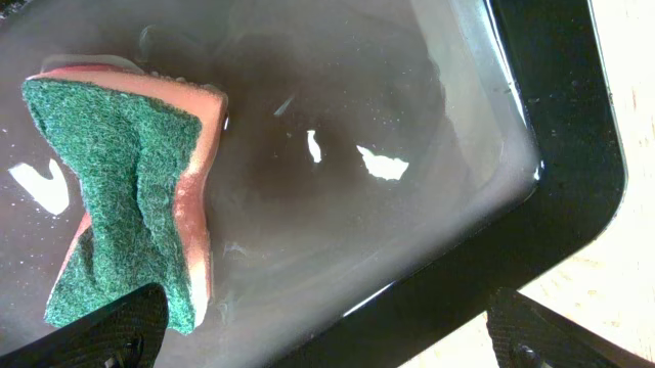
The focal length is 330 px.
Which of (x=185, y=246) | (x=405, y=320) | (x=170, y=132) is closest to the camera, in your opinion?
(x=170, y=132)

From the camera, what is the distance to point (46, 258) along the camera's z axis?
5.14 inches

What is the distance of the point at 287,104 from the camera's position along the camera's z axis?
12.9cm

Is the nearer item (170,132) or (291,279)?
(170,132)

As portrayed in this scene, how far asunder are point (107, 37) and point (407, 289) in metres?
0.161

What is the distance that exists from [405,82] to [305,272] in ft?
0.314

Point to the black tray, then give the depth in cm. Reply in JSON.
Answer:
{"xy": [573, 153], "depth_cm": 13.9}

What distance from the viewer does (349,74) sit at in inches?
5.09

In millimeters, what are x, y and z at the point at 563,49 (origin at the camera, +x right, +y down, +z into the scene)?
(82, -48, 115)

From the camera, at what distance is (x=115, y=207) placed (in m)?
0.102

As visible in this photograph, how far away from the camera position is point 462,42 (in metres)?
0.133

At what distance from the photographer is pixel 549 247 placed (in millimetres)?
142

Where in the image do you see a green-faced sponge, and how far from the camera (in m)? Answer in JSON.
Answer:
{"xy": [123, 175], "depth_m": 0.100}

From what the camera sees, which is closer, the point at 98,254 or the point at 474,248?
the point at 98,254

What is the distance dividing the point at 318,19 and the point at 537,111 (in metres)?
0.102

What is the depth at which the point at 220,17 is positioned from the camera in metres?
0.114

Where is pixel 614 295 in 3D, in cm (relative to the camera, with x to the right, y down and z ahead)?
(18.9, 7.4, 21.8)

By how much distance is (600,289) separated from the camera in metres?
0.213
